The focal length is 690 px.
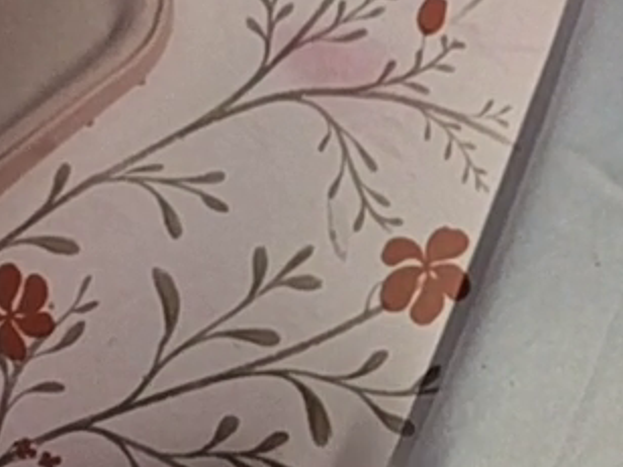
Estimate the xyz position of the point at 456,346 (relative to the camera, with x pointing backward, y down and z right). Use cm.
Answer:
(-12.5, 2.1, 2.6)

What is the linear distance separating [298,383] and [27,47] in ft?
0.245

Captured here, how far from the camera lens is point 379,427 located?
123 mm

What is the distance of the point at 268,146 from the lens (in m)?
0.119

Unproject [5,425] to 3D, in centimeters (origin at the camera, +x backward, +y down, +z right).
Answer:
(-11.4, 3.5, -5.6)

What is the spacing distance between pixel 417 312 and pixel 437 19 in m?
0.054

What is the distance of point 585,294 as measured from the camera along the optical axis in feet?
0.420

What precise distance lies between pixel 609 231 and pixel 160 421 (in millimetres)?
93

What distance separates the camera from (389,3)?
4.76 inches

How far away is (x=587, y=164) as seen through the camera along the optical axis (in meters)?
0.127

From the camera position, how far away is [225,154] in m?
0.118

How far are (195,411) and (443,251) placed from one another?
53 millimetres

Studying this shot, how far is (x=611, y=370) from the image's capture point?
0.130m

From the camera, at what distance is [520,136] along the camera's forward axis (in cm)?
12.5

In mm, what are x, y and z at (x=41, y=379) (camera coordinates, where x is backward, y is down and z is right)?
(-115, 26, -48)

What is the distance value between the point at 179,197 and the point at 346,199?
0.096 feet

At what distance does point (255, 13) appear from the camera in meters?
0.118

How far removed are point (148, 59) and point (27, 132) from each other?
0.077 ft
